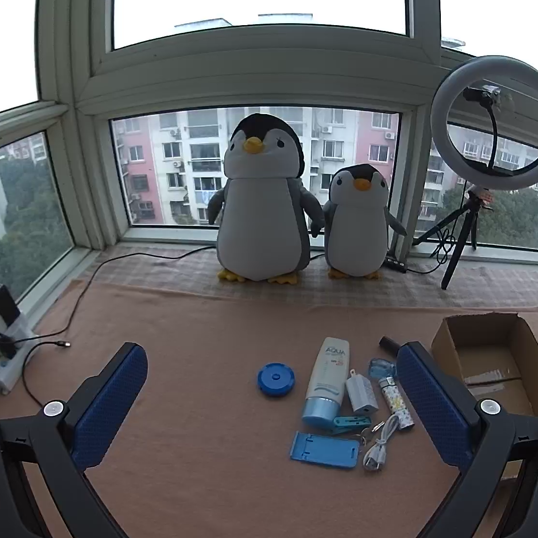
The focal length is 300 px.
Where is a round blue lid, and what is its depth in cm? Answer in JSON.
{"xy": [276, 379], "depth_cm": 36.5}
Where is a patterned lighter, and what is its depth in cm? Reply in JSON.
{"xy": [397, 410], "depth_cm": 31.4}
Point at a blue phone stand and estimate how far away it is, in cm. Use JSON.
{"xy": [325, 449], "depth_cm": 28.6}
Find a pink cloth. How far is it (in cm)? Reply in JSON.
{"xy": [192, 492], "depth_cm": 24.2}
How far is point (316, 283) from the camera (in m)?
0.552
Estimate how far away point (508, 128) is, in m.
0.415
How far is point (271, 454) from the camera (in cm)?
28.8
